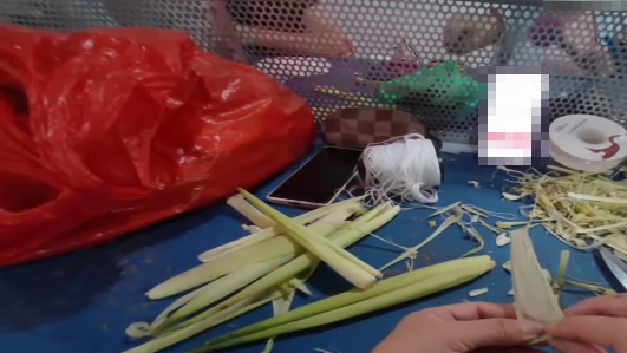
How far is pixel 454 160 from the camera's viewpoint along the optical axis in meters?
0.522

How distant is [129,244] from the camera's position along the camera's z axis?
1.473 feet

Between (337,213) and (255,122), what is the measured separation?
0.159 m

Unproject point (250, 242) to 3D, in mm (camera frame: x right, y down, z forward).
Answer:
(-58, 84, 381)

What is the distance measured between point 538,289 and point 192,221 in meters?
0.385

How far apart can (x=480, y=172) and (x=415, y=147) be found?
0.404 ft

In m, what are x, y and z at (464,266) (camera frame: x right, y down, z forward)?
(0.128, 0.104, 0.298)

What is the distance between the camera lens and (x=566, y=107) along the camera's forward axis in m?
0.471

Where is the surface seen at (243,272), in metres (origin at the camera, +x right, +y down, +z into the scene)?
(-0.059, 0.109, 0.341)

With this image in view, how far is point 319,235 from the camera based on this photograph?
360 millimetres

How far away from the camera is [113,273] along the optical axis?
15.93 inches

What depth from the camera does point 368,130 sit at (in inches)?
21.54

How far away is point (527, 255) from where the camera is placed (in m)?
0.190

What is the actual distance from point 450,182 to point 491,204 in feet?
0.245

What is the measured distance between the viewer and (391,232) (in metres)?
0.389

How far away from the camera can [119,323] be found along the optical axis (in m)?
0.342

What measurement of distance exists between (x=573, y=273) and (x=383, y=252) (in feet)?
0.638
